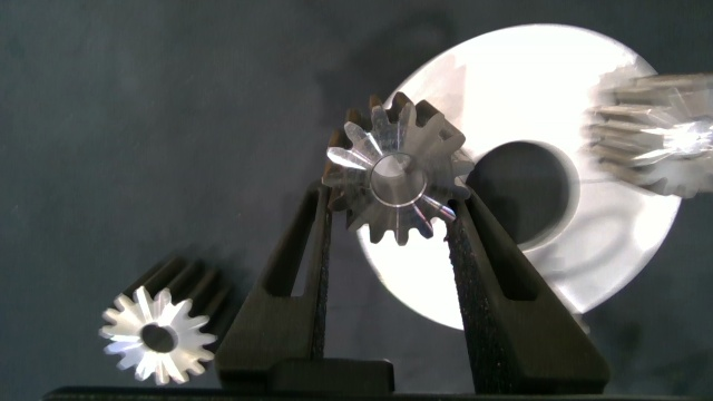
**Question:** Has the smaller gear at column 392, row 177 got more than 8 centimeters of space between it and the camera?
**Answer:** yes

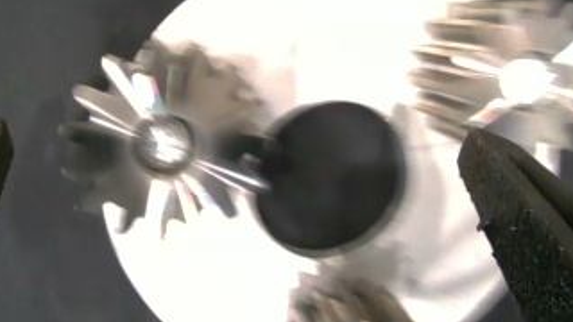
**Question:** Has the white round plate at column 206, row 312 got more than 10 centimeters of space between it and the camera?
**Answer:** yes

